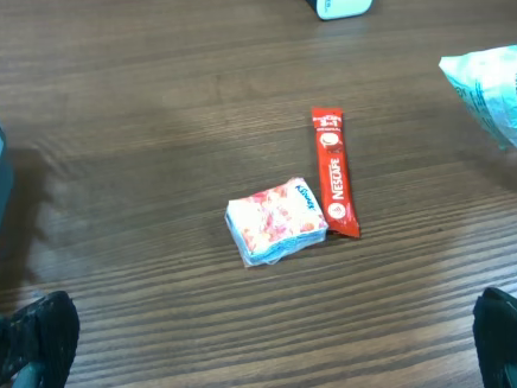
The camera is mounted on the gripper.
Prompt: How far is it from the fingertips to the package at pixel (x=498, y=77)?
Response: 27 cm

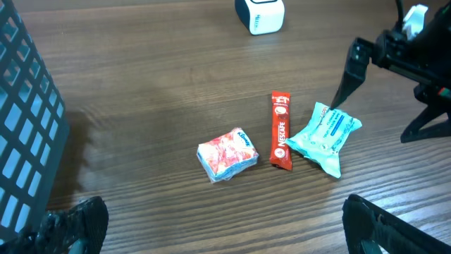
Prompt: How far is it from the fingertips to the red-and-white packet at pixel (x=280, y=157)?
Response: 24 cm

